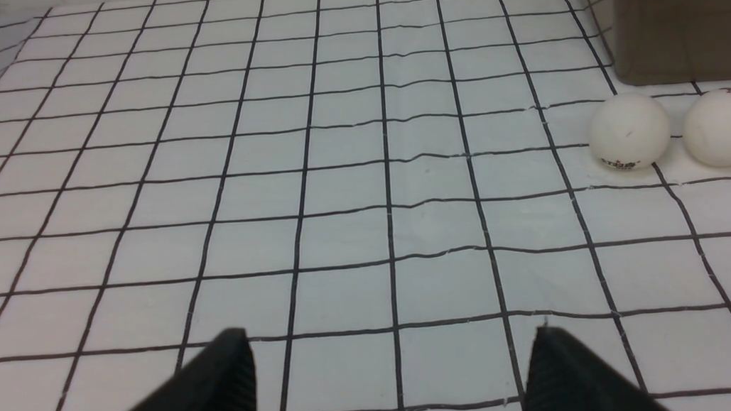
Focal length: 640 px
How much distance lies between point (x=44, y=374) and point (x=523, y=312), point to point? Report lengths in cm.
~21.0 cm

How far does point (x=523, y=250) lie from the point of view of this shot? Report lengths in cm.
~30.7 cm

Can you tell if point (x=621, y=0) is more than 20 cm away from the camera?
yes

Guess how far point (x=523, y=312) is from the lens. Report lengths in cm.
~28.0 cm

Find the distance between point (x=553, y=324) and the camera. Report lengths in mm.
~274 mm

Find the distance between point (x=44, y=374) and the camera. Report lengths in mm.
~282 mm

